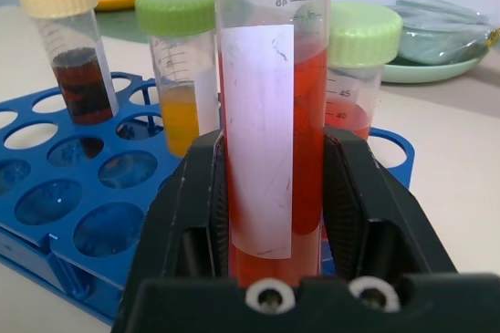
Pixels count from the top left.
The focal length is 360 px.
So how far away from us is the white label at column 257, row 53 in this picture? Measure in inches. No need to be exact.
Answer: Somewhere near 3 inches.
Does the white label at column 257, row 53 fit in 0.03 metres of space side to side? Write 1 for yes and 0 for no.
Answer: 1
